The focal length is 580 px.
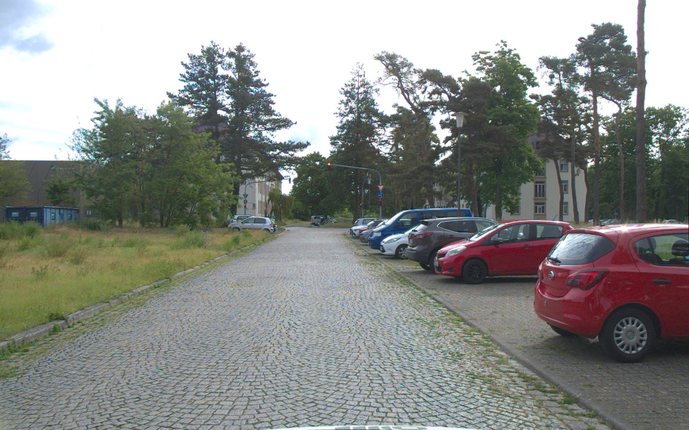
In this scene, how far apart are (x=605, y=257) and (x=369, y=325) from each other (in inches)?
130

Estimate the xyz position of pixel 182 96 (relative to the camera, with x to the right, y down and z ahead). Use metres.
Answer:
(-19.82, -12.92, 68.31)

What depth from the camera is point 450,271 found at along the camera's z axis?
14.2 meters

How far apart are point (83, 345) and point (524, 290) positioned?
905 cm

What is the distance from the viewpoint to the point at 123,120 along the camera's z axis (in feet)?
149

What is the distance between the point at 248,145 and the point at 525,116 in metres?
32.6

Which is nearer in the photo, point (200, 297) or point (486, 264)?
point (200, 297)

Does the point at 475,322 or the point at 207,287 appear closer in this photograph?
the point at 475,322

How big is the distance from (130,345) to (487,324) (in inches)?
196

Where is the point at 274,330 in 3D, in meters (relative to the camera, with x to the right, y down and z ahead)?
(-1.01, 1.52, 7.74)

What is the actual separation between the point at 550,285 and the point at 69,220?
4260 cm

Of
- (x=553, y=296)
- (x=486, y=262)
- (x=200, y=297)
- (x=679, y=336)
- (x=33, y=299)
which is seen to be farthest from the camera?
(x=486, y=262)

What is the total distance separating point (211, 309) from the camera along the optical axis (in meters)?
9.77

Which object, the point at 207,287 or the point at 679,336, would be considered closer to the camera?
the point at 679,336

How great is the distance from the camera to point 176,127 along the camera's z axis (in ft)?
146

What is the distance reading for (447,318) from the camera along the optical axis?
9424 mm

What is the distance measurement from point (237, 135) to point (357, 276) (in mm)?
51789

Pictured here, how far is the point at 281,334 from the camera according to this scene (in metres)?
7.59

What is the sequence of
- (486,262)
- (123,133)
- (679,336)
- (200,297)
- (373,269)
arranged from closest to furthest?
(679,336) → (200,297) → (486,262) → (373,269) → (123,133)

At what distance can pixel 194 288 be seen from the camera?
12500 millimetres

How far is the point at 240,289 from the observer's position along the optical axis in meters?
12.3

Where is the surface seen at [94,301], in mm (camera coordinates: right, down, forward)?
(-4430, 1489, 10024)

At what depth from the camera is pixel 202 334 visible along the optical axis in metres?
7.55
